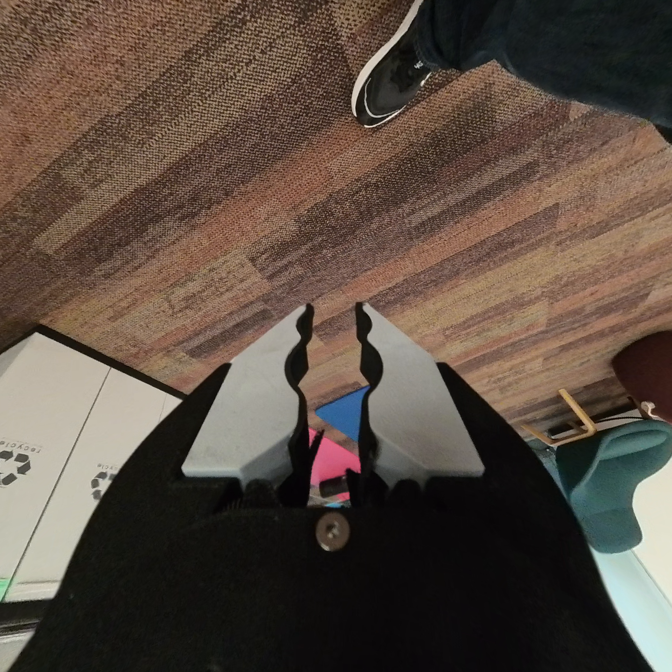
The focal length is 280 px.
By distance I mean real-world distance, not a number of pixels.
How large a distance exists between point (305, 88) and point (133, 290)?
2.602 feet

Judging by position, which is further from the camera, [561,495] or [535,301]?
[535,301]

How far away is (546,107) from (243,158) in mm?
819

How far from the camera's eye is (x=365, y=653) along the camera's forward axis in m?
0.04

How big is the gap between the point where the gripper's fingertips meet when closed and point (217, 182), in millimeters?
789

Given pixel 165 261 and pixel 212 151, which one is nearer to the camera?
pixel 212 151

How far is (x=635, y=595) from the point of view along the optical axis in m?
1.97

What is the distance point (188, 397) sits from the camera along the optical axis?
0.267ft

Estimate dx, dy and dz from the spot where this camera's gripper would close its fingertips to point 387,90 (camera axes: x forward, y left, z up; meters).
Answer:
(0.471, -0.115, 0.527)

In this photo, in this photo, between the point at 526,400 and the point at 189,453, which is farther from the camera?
the point at 526,400

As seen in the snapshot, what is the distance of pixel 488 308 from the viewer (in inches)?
51.17

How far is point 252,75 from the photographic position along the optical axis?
24.35 inches

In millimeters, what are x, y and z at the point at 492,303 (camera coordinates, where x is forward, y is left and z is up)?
(1280, -711, 149)

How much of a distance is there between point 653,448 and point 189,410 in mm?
3183

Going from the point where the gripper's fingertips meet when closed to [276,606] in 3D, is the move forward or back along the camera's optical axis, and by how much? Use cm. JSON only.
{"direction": "back", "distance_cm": 11.1}

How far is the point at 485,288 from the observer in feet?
3.96

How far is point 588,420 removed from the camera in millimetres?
1940

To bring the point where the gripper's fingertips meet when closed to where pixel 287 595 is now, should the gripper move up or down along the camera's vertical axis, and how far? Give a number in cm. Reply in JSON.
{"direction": "down", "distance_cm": 5.4}

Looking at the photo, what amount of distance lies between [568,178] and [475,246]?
12.72 inches

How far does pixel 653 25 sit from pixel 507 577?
35.4 centimetres

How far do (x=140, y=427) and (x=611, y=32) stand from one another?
147.2cm

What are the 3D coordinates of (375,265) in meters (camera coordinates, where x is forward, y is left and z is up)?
(1.031, -0.143, 0.257)

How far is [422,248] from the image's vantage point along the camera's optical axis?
1.01 m

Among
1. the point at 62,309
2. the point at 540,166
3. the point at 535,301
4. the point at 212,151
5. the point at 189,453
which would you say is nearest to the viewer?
the point at 189,453

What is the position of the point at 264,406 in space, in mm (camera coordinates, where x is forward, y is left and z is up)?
(78, 20, -20)

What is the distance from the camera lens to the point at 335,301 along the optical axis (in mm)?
1123

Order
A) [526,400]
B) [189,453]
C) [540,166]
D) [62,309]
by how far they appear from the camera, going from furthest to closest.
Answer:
1. [526,400]
2. [62,309]
3. [540,166]
4. [189,453]
